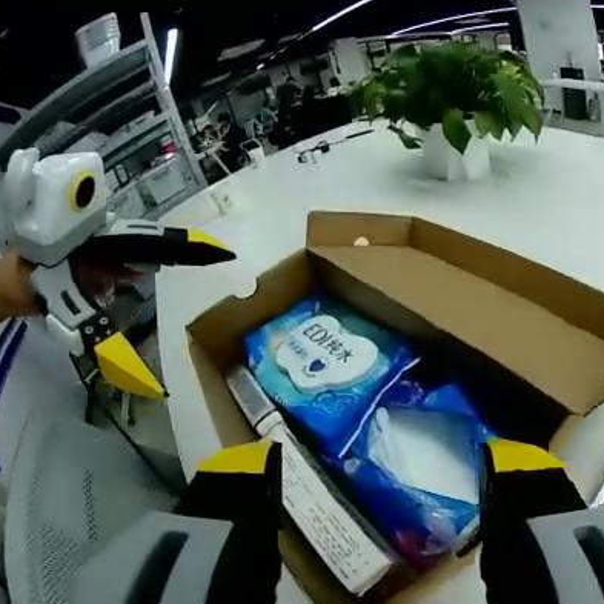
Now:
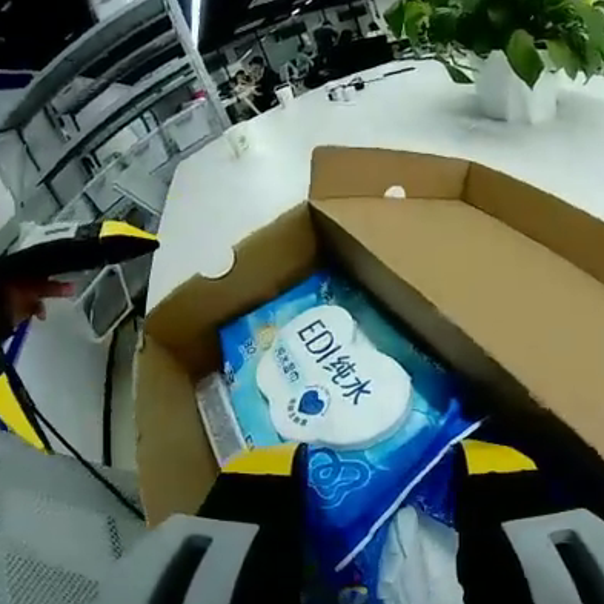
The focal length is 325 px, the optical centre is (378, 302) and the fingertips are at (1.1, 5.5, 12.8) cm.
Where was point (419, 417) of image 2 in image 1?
[384, 367]
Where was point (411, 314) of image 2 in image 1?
[376, 308]
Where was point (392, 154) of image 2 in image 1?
[360, 216]
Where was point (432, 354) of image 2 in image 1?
[391, 330]
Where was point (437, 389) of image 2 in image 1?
[393, 347]
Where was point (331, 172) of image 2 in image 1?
[321, 229]
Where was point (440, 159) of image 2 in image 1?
[394, 217]
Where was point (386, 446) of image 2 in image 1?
[365, 383]
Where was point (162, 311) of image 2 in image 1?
[203, 321]
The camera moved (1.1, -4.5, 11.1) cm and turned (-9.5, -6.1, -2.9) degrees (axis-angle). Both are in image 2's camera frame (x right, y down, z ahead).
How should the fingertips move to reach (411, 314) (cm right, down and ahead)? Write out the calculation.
Match in image 1: (376, 308)
Lens distortion: small
Without the rotation = (376, 308) rotated by (9.5, 6.1, 2.9) degrees = (412, 254)
Parallax in y = 254 - 314 = -60 px
Pixels from centre = 254 - 302 = -48 px
Depth = (focal length * move down - pixels from centre * move ahead) / parallax = (325 * (-4.5) - (-48) * 11.1) / (-60) = (-1462.5 - (-532.8)) / (-60) = -929.7 / (-60) = 15.5 cm
Right of the camera = (x - centre x) * depth / focal length = (411 - 378) * 15.5 / 325 = 1.6 cm
Down from the camera = (y - centre y) * depth / focal length = (314 - 302) * 15.5 / 325 = 0.6 cm
From the fingertips = (right, down, depth) - fingertips = (1.6, 0.6, 15.5) - (1.1, 5.5, 12.8) = (0.5, -4.9, 2.7) cm
Between the fingers? no
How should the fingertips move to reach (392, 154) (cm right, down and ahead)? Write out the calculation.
Match in image 1: (360, 216)
Lens distortion: small
Without the rotation = (360, 216) rotated by (9.5, 6.1, 2.9) degrees = (401, 155)
Parallax in x = 401 - 392 = 9 px, too small to triangulate
Depth by eye ~ 23.0 cm
Right of the camera ~ 1.1 cm
Down from the camera ~ -11.3 cm
From the fingertips = (right, down, depth) - fingertips = (1.1, -11.3, 23.0) - (1.1, 5.5, 12.8) = (0.0, -16.8, 10.2) cm
Between the fingers? no
